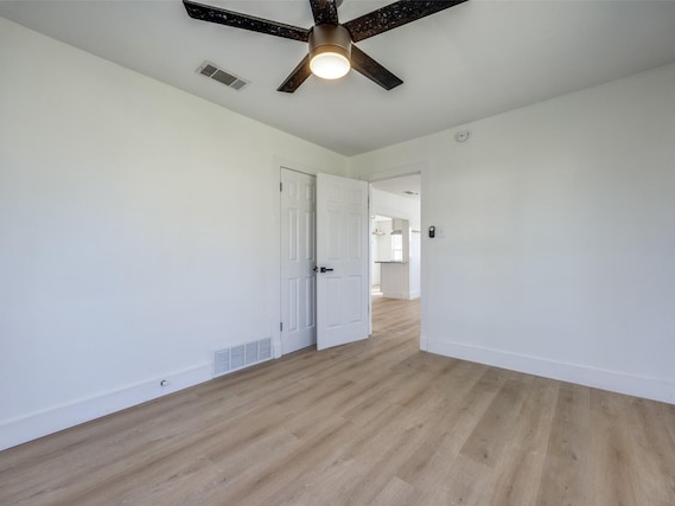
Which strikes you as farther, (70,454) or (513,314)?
(513,314)

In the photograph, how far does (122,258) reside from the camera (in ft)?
7.61

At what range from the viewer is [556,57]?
7.03ft

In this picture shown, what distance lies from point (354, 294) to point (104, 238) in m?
2.69

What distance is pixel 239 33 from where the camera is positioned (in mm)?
1933

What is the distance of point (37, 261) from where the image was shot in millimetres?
1968

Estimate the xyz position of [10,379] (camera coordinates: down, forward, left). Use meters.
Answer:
(0.78, 1.87, 2.02)

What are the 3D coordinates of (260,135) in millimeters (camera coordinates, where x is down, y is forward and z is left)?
(-1281, 3253, 836)

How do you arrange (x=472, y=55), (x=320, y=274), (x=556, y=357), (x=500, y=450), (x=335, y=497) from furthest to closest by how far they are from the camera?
(x=320, y=274), (x=556, y=357), (x=472, y=55), (x=500, y=450), (x=335, y=497)

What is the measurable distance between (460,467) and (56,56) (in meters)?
3.64

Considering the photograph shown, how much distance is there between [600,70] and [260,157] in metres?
3.09

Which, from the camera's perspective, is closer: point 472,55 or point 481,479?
point 481,479

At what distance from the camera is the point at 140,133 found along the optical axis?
7.94 feet

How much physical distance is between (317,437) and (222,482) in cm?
59

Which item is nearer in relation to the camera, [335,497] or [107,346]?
[335,497]

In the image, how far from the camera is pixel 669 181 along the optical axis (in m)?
2.23

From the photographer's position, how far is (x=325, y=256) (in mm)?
3679

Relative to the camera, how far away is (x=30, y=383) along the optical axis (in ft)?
6.35

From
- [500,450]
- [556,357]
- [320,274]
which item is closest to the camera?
[500,450]

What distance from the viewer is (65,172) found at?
81.9 inches

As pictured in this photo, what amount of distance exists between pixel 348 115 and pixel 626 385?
3417 millimetres

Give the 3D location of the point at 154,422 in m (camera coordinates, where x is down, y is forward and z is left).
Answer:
(1.20, 2.12, 1.29)

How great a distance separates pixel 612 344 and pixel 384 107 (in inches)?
113
